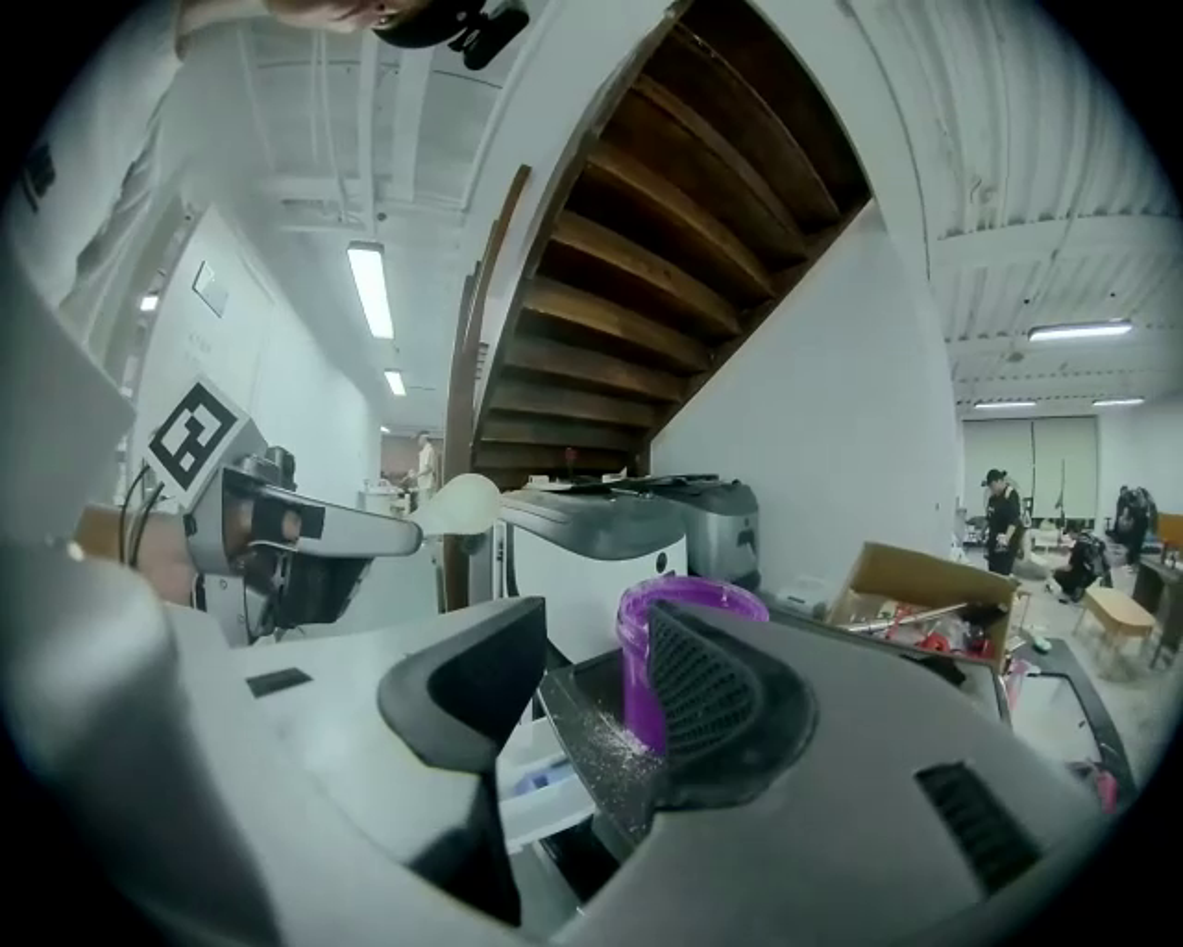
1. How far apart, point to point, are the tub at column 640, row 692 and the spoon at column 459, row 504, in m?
0.269 m
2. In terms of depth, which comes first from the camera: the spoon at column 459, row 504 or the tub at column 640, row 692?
the spoon
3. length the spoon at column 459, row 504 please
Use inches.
2.5 in
